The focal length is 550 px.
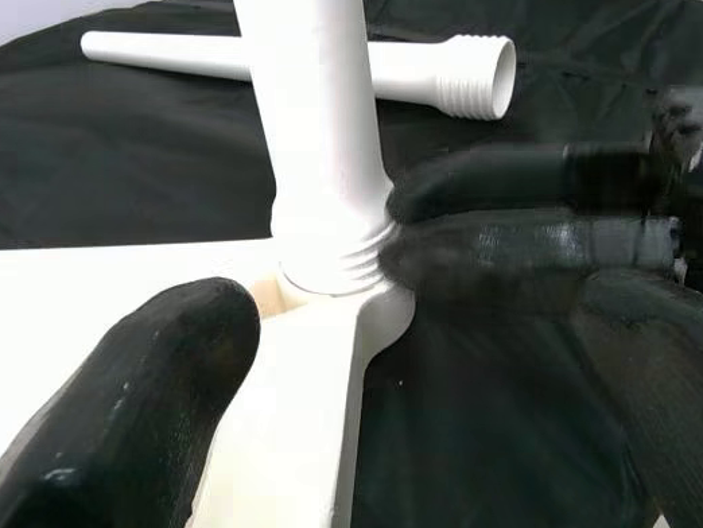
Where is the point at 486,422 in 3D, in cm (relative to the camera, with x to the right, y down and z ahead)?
(4.8, 5.6, 19.6)

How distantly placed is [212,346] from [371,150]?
10.8 centimetres

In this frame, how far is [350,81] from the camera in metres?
0.155

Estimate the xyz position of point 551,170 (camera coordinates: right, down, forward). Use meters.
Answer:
(0.058, -0.027, 0.159)

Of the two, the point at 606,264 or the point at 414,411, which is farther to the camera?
the point at 414,411

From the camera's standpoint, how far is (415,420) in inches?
7.83

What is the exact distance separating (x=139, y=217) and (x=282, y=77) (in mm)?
171

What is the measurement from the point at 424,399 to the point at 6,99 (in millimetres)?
382

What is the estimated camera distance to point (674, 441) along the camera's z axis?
0.235 ft

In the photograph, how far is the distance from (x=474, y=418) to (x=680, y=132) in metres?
0.117

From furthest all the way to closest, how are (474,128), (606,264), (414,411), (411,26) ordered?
1. (411,26)
2. (474,128)
3. (414,411)
4. (606,264)

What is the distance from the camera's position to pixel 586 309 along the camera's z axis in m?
0.104

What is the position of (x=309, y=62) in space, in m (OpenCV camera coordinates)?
(-0.011, -0.054, 0.147)

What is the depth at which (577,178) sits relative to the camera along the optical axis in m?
0.152

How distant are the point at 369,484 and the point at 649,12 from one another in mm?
403

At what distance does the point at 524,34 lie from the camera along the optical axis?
420 millimetres

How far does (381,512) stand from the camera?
17.6 centimetres

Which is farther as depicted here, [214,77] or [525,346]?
[214,77]

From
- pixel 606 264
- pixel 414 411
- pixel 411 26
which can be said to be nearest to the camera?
pixel 606 264

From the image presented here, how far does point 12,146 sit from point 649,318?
0.402 meters

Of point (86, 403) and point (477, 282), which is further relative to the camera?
point (477, 282)

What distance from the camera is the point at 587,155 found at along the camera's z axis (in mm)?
145

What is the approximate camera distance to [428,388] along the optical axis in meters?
0.208
